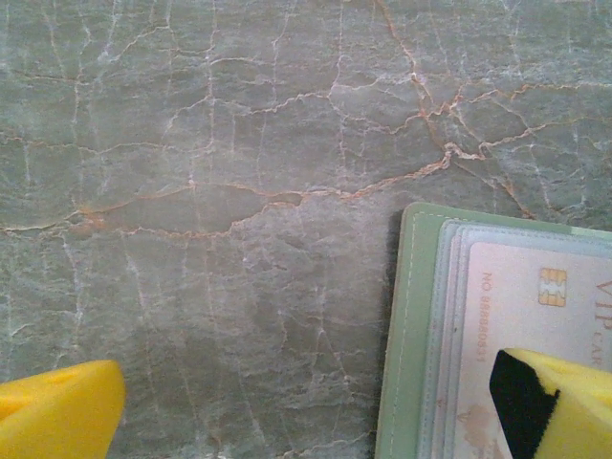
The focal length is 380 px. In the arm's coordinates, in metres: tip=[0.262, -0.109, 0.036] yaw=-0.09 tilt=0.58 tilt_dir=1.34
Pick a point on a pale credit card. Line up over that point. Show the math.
Pale credit card: pixel (532, 298)
Where the gripper would land: (299, 348)
Error right in the image ≈ 0.071 m
Error up in the image ≈ 0.014 m
Image right, in the arm's axes = (cos(yaw), sin(yaw)) = (cos(-0.09), sin(-0.09)) = (0.996, -0.090)
Image up, in the arm's axes = (-sin(yaw), cos(yaw)) = (0.090, 0.996)
Move = error right * image right + error up * image up = 0.071 * (0.996, -0.090) + 0.014 * (0.090, 0.996) = (0.072, 0.008) m
Goal = tip + move = (0.262, -0.109) + (0.072, 0.008) = (0.334, -0.101) m
Length of the move = sqrt(0.072^2 + 0.008^2) = 0.072 m
Lined up to begin with (within 0.02 m)? 0.072 >= 0.02, so no
